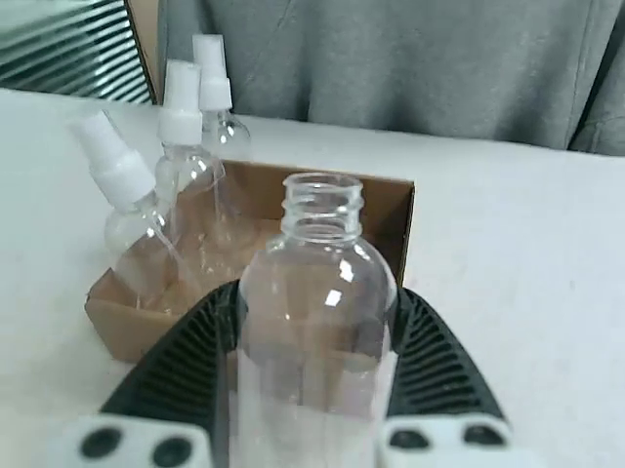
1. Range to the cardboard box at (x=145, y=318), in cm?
The estimated depth of the cardboard box at (x=145, y=318) from the camera is 21.1 cm.
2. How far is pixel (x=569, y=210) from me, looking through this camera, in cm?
Seen from the camera, pixel (x=569, y=210) lies at a depth of 35.5 cm.
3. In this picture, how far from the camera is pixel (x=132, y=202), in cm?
Pixel (x=132, y=202) sits 18.4 cm from the camera.
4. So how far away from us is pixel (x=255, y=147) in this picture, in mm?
In this image, the depth of pixel (x=255, y=147) is roughly 449 mm.
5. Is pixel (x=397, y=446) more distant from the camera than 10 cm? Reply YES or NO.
NO.
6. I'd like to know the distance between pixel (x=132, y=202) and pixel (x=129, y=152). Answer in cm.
Straight-line distance, pixel (x=132, y=202) to pixel (x=129, y=152): 2.1 cm.
